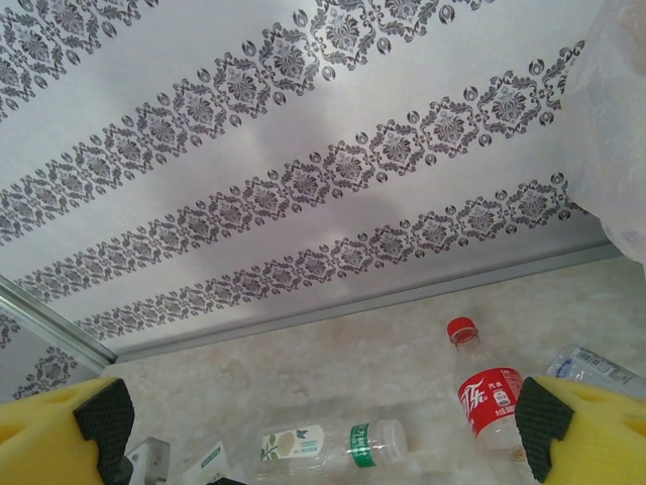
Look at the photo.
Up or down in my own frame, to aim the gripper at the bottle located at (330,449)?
down
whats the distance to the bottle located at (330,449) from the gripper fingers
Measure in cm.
34.8
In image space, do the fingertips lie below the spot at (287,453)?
no
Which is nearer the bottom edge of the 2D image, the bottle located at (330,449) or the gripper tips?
the bottle located at (330,449)
